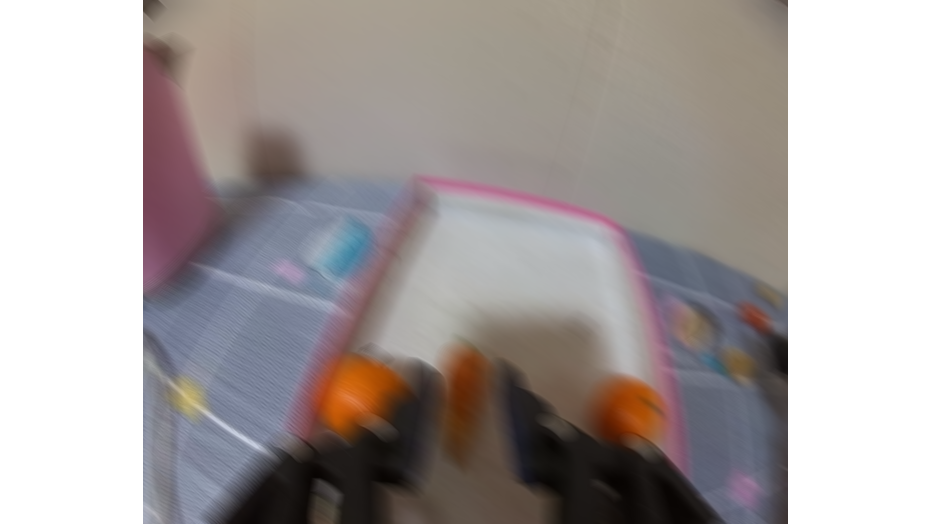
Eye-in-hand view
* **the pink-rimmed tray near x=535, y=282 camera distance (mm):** 208
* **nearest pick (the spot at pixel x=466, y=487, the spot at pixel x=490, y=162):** spot at pixel x=466, y=487
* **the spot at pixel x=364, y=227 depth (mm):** 240
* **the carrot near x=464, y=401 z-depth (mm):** 124
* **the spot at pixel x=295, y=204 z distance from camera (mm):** 258
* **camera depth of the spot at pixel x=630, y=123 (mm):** 225
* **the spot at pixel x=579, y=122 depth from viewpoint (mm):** 239
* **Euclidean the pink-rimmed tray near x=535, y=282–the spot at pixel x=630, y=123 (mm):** 192
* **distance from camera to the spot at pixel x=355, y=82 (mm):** 234
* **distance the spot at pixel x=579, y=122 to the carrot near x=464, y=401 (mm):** 261
